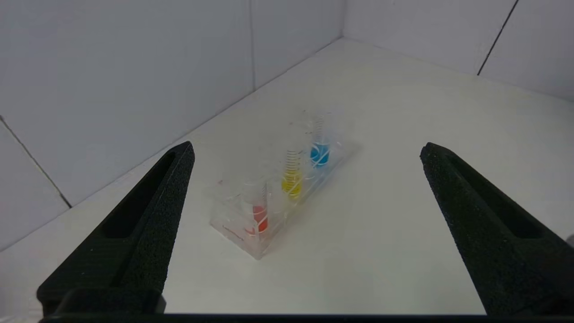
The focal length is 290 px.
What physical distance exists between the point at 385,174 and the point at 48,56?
0.468 meters

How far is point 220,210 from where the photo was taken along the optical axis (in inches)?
14.54

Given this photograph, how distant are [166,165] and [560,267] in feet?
0.369

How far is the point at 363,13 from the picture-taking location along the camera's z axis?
2.581 feet

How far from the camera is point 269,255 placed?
36.5cm

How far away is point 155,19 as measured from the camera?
1.275 ft

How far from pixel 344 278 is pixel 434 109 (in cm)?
43.0

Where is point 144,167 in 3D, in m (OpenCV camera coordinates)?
(-0.225, 0.013, 0.464)

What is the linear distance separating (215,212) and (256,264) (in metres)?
0.095

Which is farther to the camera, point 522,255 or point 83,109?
point 83,109

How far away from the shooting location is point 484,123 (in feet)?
1.880

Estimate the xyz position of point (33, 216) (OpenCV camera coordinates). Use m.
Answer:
(-0.322, 0.073, 0.368)

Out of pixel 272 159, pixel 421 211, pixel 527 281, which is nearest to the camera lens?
pixel 527 281

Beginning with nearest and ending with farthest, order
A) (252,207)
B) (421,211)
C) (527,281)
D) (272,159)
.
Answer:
(527,281) → (252,207) → (421,211) → (272,159)

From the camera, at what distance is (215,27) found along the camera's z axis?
18.69 inches

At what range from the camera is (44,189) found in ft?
1.195

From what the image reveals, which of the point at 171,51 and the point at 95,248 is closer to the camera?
the point at 95,248

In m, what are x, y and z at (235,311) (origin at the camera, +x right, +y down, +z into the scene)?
(-0.053, 0.167, 0.317)

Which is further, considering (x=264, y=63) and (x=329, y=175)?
(x=264, y=63)

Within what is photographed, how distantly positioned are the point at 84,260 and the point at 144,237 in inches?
0.54

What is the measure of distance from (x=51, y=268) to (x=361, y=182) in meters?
0.426

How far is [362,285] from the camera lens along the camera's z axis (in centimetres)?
34.1

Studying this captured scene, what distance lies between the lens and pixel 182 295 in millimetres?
327
